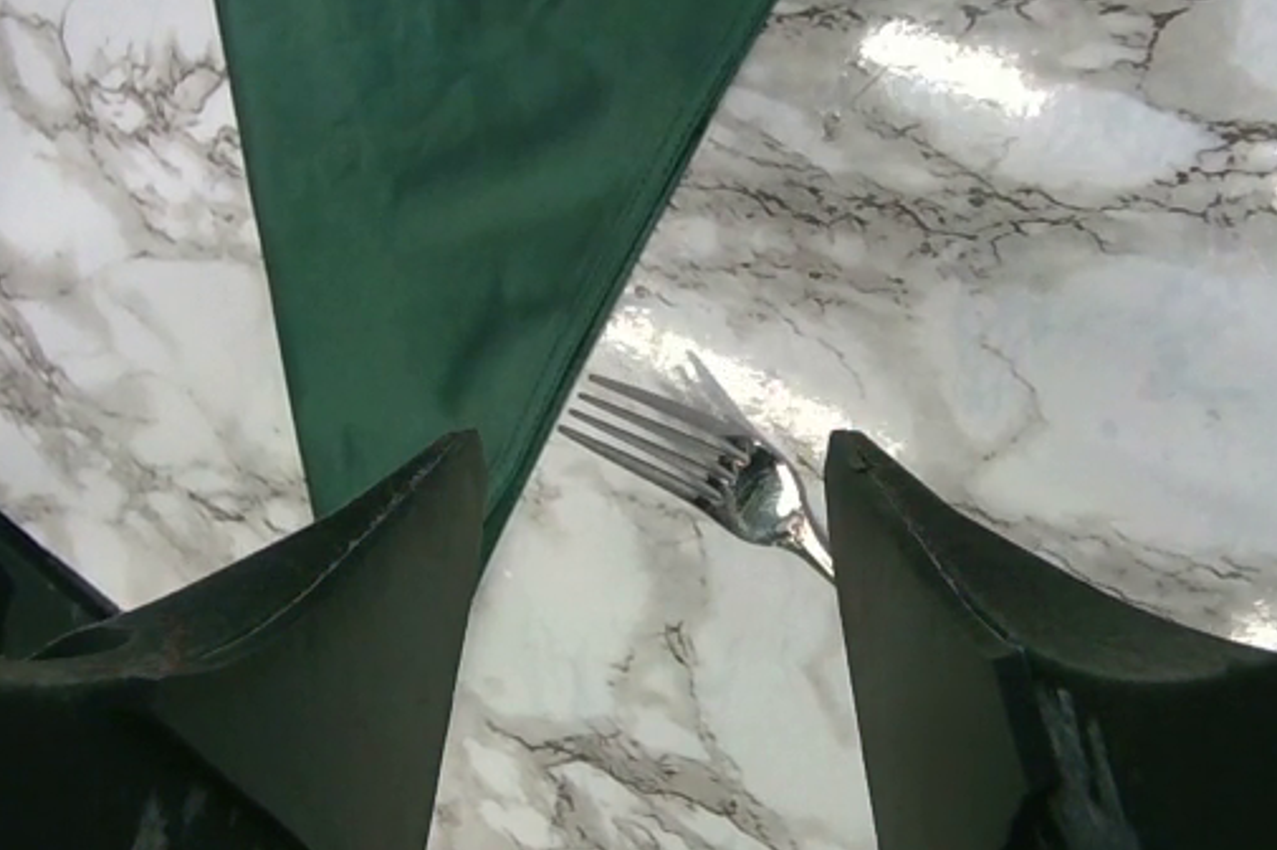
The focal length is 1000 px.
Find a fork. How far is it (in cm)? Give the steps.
Pixel: (704, 459)
Opposite edges: (695, 504), (741, 425)
Apparent size = sqrt((741 - 695)^2 + (504 - 425)^2) = 91 px
True size: about 2.7 cm
Depth = focal length * true size / apparent size = 1000 * 2.7 / 91 = 29.7 cm
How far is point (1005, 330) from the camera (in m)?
0.239
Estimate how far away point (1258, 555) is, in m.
0.219
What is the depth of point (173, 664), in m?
0.068
